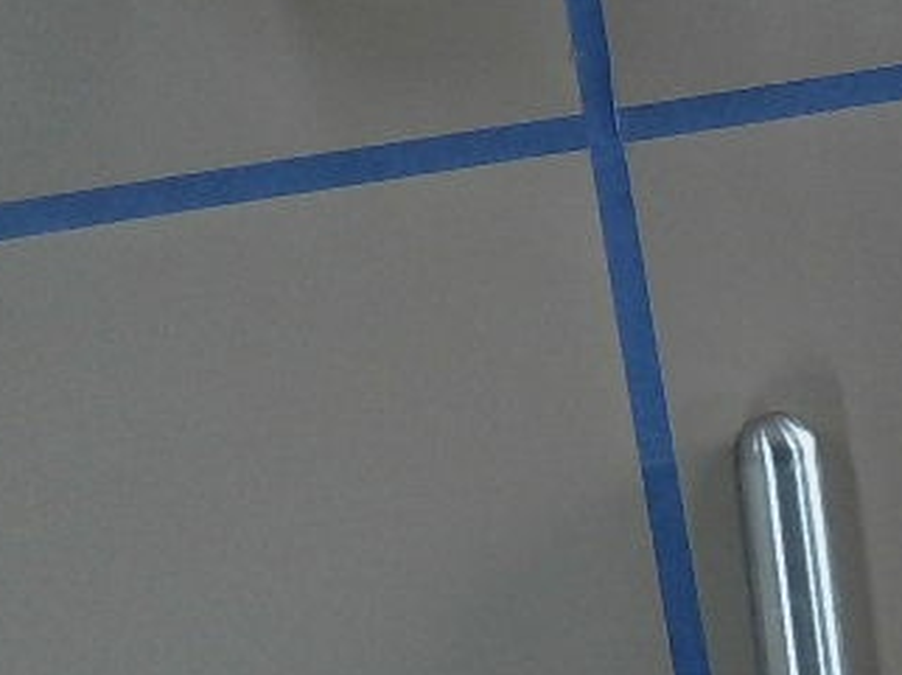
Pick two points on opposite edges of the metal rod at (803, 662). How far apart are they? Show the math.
True size ~ 2.2 cm
Endpoints: (764, 667), (845, 658)
Size in the image = sqrt((845 - 764)**2 + (667 - 658)**2) = 81 px
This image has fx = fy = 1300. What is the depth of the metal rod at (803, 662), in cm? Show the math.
Distance from the camera = focal length * true size / size in the image = 1300 * 2.2 / 81 = 35.3 cm
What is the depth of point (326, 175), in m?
0.350
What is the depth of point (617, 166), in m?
0.355
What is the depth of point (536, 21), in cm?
35.5
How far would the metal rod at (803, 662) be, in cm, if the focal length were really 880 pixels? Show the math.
Distance from the camera = focal length * true size / size in the image = 880 * 2.2 / 81 = 23.9 cm
